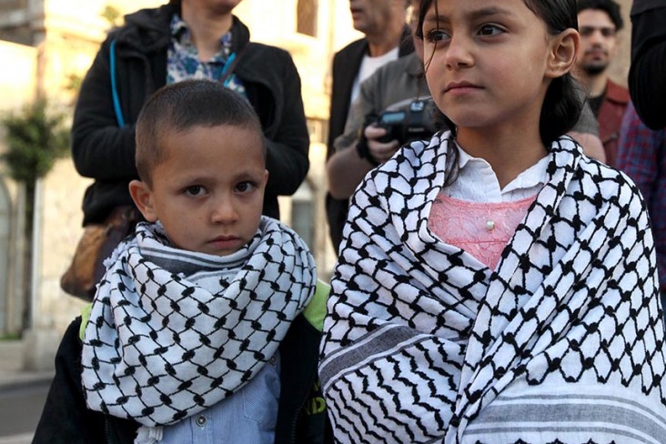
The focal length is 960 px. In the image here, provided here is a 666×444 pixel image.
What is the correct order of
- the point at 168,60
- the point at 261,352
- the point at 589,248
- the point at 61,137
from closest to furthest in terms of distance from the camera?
the point at 589,248
the point at 261,352
the point at 168,60
the point at 61,137

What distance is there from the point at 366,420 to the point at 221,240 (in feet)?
1.86

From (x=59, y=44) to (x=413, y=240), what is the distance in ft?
47.2

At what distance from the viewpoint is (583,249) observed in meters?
1.62

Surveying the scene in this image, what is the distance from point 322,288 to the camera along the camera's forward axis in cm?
220

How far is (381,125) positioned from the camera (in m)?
2.78

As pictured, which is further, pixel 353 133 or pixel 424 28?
pixel 353 133

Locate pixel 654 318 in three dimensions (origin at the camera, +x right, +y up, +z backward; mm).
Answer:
(564, -170, -1661)

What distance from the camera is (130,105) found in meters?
2.89

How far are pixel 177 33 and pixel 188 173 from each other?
1036mm

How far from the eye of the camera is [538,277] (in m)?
1.62

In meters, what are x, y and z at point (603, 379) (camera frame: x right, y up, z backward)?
(0.45, -0.26, -1.57)

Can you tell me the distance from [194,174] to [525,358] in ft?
2.78

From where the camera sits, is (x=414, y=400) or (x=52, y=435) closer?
(x=414, y=400)

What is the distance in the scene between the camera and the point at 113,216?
284 centimetres

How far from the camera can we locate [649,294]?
1.66 m

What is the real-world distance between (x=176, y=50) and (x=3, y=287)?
13004 mm

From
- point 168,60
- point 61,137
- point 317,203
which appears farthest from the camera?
point 317,203

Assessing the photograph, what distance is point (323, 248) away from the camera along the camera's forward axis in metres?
20.7

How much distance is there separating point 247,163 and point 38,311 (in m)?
13.4

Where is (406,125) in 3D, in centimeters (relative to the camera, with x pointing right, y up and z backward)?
(21, 28, -273)

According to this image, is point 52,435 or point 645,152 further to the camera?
point 645,152

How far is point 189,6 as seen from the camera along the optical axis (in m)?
3.02
